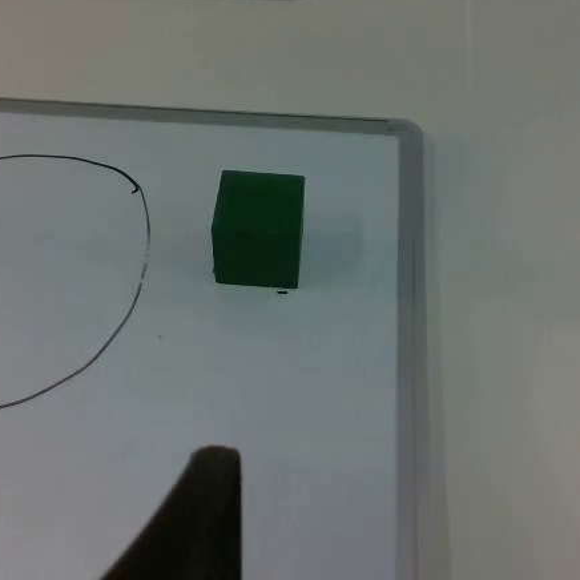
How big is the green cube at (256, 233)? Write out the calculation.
Physical span ~ 6.7 cm
Endpoints: (253, 285), (261, 173)
Span in the image = sqrt((261 - 253)**2 + (285 - 173)**2) = 112 px
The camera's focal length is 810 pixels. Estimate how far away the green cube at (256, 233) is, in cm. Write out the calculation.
Distance from the camera = focal length * physical span / span in the image = 810 * 6.7 / 112 = 48.5 cm
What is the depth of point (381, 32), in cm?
68.0
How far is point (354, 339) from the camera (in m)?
0.463
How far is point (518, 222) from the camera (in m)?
0.529
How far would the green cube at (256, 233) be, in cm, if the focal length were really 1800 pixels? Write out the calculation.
Distance from the camera = focal length * physical span / span in the image = 1800 * 6.7 / 112 = 107.7 cm
